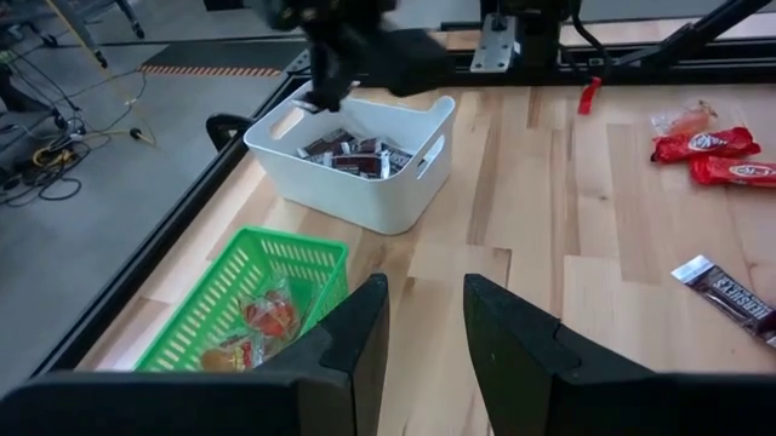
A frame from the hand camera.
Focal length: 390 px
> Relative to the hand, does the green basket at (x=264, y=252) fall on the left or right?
Left
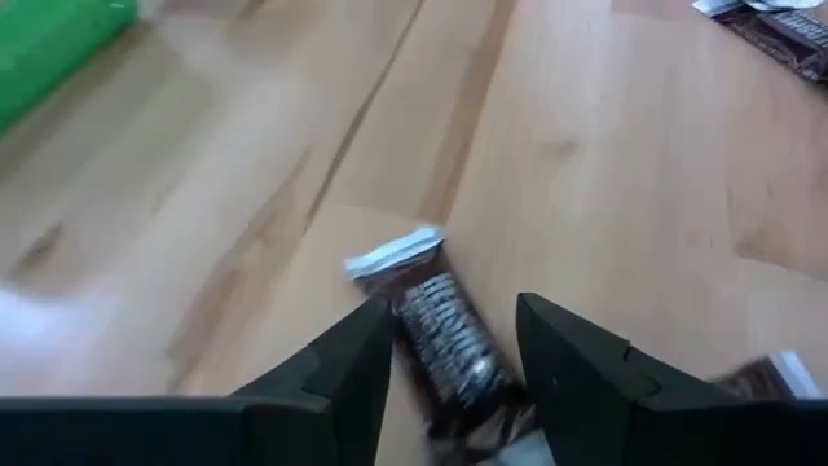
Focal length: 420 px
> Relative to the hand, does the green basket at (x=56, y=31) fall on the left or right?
Left
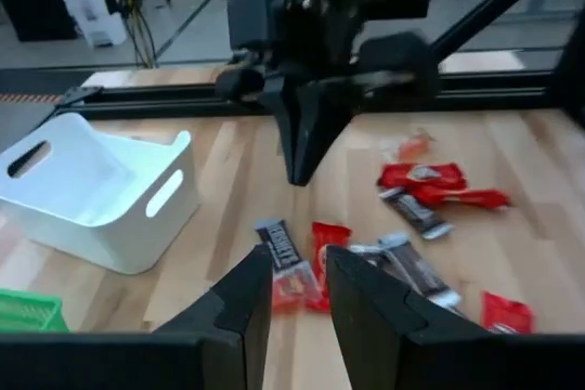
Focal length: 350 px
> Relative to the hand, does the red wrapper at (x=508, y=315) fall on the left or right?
Right
